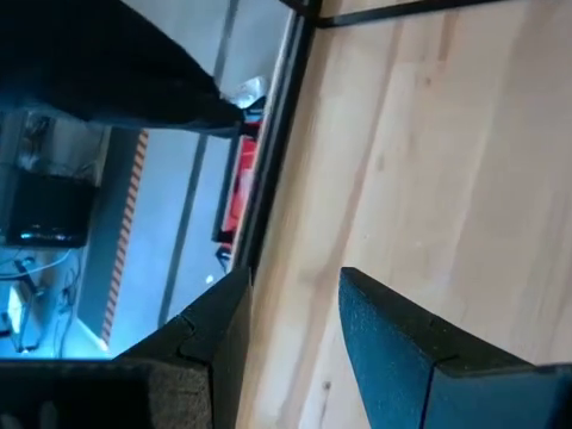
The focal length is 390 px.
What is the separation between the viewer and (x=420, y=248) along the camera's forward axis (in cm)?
30.3

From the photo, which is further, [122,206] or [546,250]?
[122,206]

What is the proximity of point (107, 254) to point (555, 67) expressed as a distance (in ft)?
8.388

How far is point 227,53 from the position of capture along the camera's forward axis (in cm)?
186.4

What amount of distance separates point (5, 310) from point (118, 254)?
5.772 feet

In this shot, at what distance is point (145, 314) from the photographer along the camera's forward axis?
2.067 meters

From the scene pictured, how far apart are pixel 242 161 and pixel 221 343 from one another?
40.32 inches

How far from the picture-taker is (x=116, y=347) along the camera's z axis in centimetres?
223.9

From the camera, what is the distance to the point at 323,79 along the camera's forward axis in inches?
15.05

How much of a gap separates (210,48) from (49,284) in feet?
7.664

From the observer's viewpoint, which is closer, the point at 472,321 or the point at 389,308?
the point at 389,308

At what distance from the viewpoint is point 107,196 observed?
2504mm

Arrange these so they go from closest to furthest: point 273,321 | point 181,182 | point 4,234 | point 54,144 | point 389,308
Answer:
point 389,308 < point 273,321 < point 181,182 < point 4,234 < point 54,144

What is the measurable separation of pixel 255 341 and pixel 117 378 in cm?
38.4

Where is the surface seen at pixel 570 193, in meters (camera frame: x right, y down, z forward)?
(0.176, -0.013, 0.247)

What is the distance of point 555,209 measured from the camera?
0.251 metres

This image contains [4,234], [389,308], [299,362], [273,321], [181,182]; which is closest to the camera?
[389,308]

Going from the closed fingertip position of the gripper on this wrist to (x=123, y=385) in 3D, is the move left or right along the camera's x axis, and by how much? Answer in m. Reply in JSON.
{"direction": "left", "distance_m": 0.019}

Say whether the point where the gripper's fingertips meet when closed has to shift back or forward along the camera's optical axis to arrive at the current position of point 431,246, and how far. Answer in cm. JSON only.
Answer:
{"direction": "forward", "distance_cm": 18.7}

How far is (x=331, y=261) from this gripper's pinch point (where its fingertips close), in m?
0.246

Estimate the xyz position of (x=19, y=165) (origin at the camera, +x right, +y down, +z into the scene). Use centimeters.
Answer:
(-179.7, -33.4, 248.8)

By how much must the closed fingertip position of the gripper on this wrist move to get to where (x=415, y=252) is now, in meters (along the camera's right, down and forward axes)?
(0.096, 0.009, 0.196)

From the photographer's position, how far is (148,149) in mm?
2244

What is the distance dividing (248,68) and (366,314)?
5.921 ft

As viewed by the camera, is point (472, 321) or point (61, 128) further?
point (61, 128)

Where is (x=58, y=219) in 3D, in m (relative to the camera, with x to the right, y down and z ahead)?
(-1.524, 0.036, 2.493)

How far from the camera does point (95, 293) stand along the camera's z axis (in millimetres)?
2471
